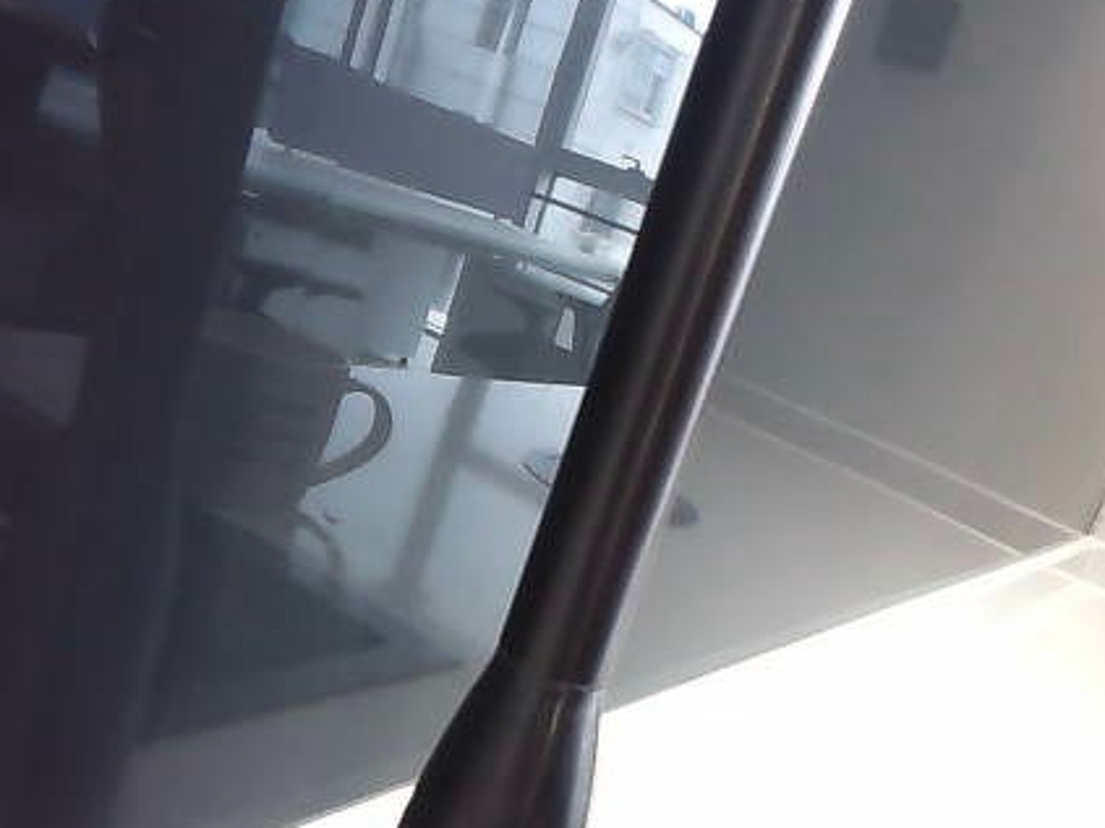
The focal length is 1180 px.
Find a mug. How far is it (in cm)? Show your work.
Pixel: (275, 385)
Endpoints: (290, 509), (296, 331)
Span in the image = √((296 - 290)² + (509 - 331)²) = 178 px
True span ≈ 4.3 cm
Distance = focal length · true span / span in the image = 1180 · 4.3 / 178 = 28.5 cm
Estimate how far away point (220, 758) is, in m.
0.30
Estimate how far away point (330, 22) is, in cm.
23.5
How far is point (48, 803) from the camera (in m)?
0.26
